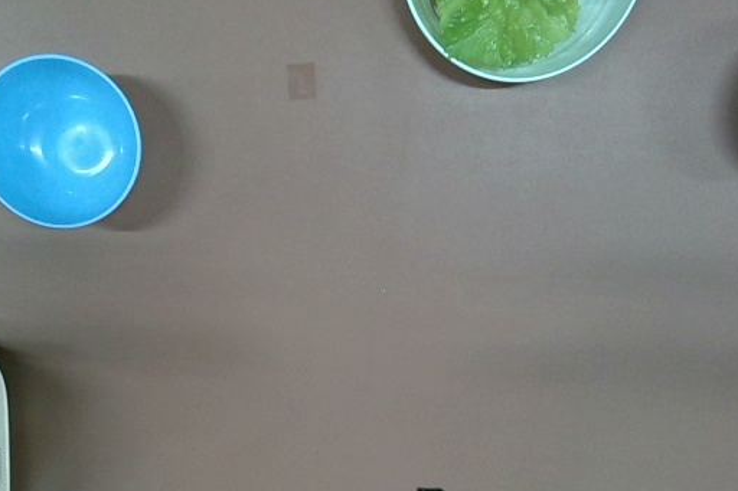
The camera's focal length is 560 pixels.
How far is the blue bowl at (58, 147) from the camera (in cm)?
44.3
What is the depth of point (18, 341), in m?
0.536
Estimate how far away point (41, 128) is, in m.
0.484
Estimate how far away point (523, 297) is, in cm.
52.1
